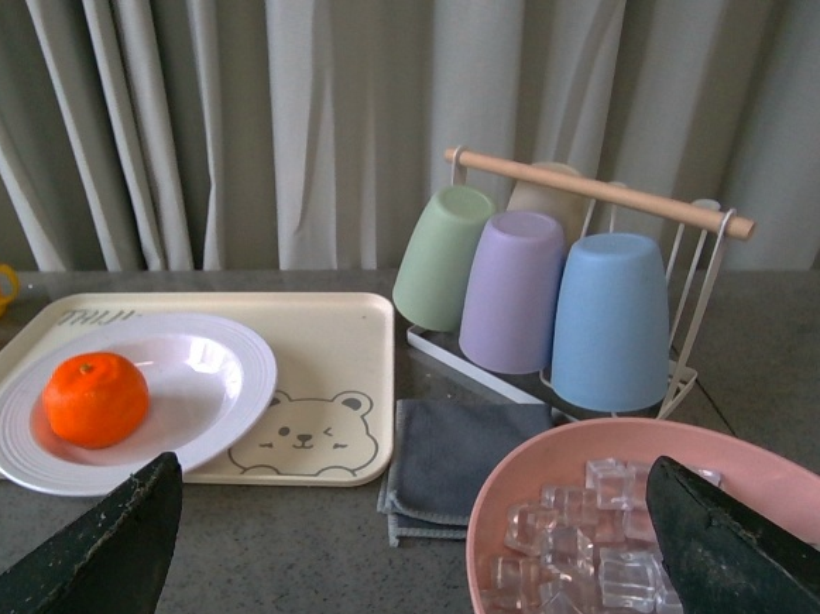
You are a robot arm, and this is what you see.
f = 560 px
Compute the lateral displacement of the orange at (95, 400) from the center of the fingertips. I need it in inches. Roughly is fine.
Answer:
Should be 8in left.
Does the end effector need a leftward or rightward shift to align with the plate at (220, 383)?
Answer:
I'd say left.
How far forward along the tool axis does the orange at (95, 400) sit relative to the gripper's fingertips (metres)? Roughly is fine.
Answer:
0.25m forward.
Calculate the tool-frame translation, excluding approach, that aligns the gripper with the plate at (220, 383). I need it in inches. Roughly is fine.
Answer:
It's 5in left and 8in down in the gripper's frame.
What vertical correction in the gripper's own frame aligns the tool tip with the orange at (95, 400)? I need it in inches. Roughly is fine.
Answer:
It's 6in down.
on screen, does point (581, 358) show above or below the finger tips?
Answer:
Point (581, 358) appears above the finger tips in the picture.
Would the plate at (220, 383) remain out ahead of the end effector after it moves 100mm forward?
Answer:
yes
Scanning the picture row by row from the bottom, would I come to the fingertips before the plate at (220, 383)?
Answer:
Yes.
